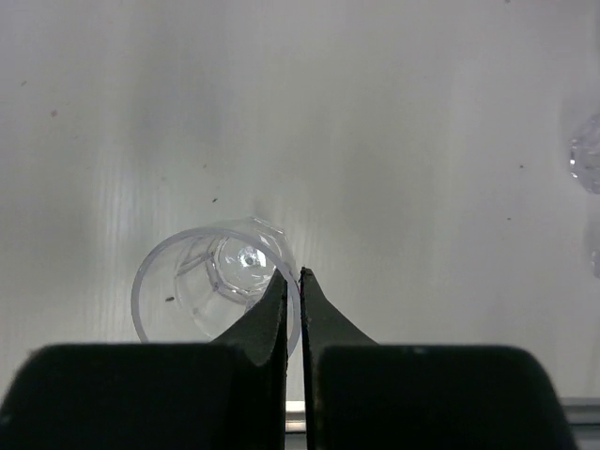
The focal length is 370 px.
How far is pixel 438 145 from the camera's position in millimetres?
288

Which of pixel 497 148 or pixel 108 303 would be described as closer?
pixel 108 303

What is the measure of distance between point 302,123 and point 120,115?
5.05 inches

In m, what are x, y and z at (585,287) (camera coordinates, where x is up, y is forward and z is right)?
(-0.054, 0.317, 0.249)

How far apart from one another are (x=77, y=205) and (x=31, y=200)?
0.030 m

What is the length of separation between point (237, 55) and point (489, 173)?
0.217m

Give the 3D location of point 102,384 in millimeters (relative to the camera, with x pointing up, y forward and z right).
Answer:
(-14, 32, -18)

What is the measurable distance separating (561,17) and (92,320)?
0.432 m

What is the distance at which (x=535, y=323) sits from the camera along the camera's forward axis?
0.313 metres

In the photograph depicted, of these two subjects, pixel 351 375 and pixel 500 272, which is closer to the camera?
pixel 351 375

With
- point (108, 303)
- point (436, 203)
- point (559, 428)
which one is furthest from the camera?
point (436, 203)

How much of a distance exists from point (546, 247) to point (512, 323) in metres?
0.071

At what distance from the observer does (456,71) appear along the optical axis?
11.24 inches

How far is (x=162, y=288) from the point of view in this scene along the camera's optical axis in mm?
266

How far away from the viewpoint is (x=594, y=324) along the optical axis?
32.1cm

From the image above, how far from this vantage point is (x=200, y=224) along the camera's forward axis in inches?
10.47

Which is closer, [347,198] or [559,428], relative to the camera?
[559,428]

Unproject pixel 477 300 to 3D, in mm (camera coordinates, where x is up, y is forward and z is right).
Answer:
(-62, 303, 147)

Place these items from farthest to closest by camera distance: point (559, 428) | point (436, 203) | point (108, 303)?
point (436, 203) → point (108, 303) → point (559, 428)

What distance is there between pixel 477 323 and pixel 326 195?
168 mm

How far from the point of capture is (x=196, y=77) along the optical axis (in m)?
0.259

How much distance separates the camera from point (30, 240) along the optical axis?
251 mm

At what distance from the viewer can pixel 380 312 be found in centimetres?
29.2
